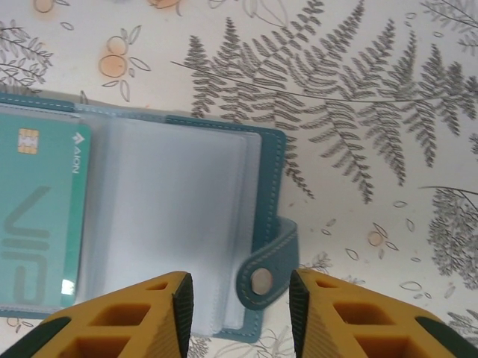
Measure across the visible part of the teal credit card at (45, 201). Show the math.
Real span ≈ 10.0 cm
Endpoints: (45, 103), (45, 313)
Span in pixels = 313 − 103 = 210 px
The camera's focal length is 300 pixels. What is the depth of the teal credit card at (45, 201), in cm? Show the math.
Depth = focal length × real span ÷ span in pixels = 300 × 10.0 ÷ 210 = 14.3 cm
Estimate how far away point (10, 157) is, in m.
0.134
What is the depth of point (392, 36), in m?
0.147
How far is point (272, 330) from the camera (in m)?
0.149
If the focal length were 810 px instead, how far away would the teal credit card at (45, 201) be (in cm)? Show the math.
Depth = focal length × real span ÷ span in pixels = 810 × 10.0 ÷ 210 = 38.6 cm
